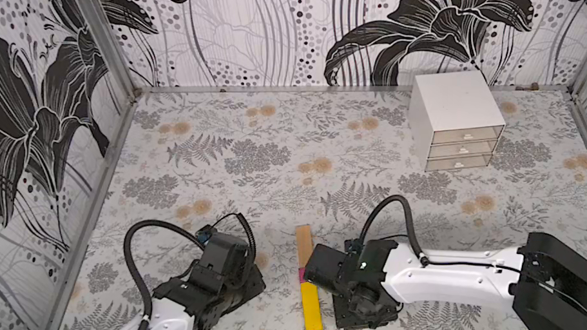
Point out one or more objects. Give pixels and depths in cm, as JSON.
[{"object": "white drawer cabinet", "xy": [457, 120], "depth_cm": 98.1}]
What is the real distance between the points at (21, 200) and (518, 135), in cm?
105.9
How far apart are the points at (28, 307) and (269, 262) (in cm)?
44.8
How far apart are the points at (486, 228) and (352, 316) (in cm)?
37.8
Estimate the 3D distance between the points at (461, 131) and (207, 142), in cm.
59.3
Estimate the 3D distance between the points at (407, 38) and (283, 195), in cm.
48.7
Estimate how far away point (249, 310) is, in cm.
87.9
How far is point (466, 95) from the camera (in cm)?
102.8
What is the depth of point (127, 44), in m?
1.161
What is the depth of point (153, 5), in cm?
107.9
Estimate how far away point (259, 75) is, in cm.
124.7
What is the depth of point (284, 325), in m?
0.857
